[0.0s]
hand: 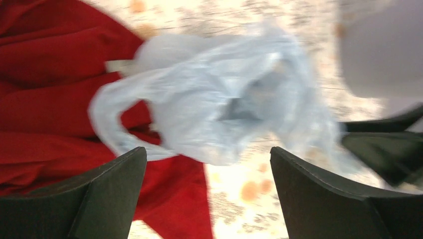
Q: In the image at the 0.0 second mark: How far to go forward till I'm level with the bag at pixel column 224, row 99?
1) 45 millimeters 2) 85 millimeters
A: 2
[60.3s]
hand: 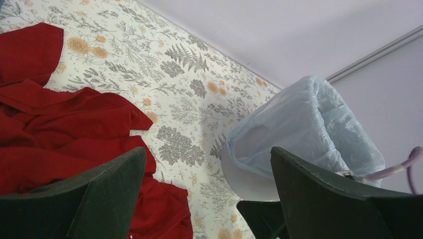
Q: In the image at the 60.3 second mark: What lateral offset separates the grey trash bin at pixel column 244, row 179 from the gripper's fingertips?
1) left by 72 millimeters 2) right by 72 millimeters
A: 2
